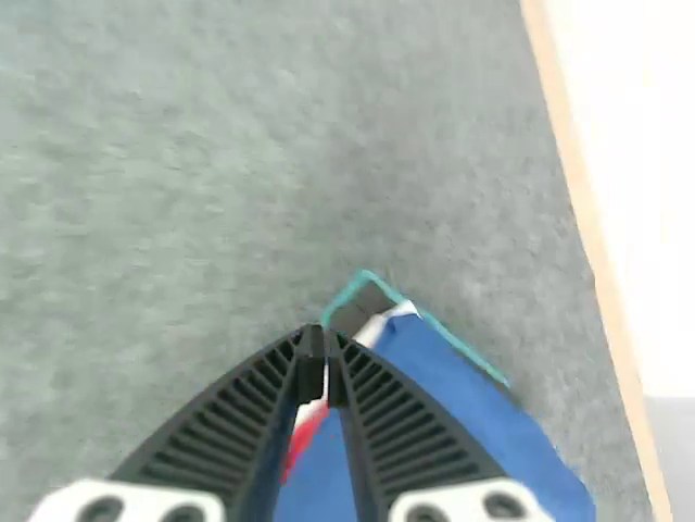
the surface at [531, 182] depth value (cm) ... 41
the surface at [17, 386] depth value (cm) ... 27
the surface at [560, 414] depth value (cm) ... 38
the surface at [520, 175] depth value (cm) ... 41
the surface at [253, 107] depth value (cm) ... 34
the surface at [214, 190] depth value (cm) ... 32
